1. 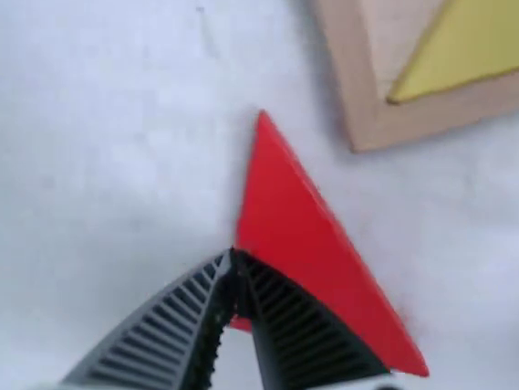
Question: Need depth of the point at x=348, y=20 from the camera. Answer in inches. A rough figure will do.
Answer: I'd say 4 inches.

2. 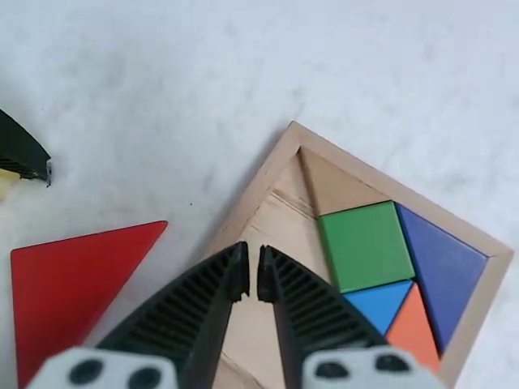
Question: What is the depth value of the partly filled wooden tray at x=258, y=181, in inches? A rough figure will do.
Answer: Close to 7 inches.

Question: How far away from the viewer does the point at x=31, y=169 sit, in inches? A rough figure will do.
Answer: About 6 inches.

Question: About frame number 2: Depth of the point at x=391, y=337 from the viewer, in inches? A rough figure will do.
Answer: That's 6 inches.

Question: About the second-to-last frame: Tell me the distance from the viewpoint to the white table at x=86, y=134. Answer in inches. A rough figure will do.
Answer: That's 4 inches.

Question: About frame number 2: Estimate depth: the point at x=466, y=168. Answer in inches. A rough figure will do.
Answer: Around 7 inches.

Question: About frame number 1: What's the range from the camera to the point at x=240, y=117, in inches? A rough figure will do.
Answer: It's roughly 4 inches from the lens.

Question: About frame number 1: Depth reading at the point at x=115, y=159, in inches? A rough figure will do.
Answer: Estimated at 4 inches.

